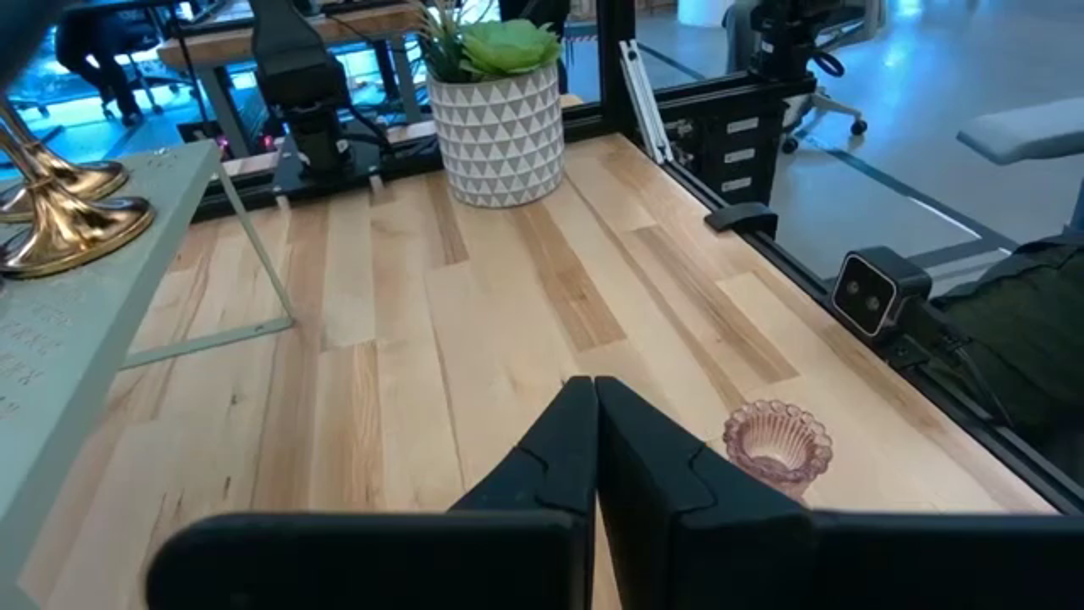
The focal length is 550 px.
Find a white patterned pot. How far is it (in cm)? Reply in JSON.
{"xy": [498, 117], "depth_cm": 51.7}
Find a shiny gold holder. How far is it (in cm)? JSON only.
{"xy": [92, 180], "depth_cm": 31.0}
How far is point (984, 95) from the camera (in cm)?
271.2
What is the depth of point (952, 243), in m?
1.816
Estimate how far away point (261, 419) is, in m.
0.373
